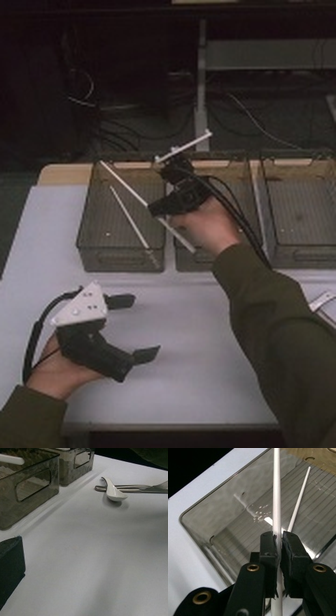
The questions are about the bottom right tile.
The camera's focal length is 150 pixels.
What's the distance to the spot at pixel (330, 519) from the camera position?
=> ~22.6 cm
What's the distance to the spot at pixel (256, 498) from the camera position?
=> ~27.4 cm
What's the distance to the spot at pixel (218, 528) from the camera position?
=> ~25.9 cm
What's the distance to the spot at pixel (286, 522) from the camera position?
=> ~24.2 cm
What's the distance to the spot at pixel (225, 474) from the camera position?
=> ~33.0 cm
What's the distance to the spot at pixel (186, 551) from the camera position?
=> ~27.0 cm
